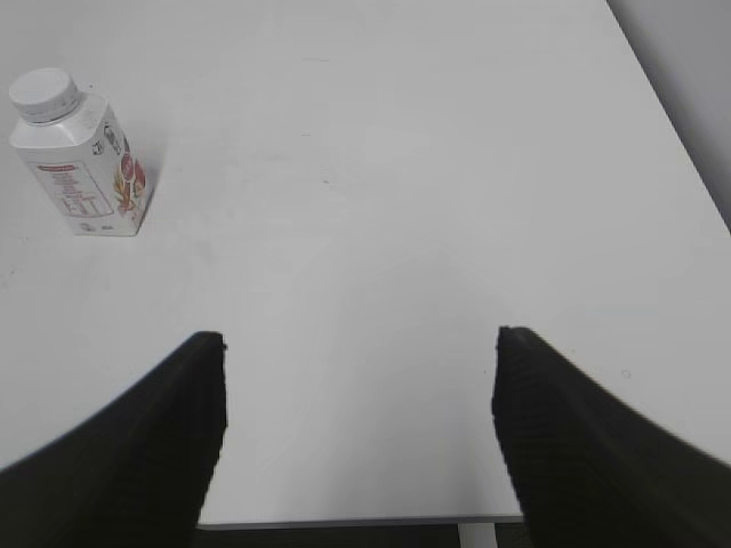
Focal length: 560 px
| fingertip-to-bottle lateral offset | 18 cm to the left. |
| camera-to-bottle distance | 39 cm. |
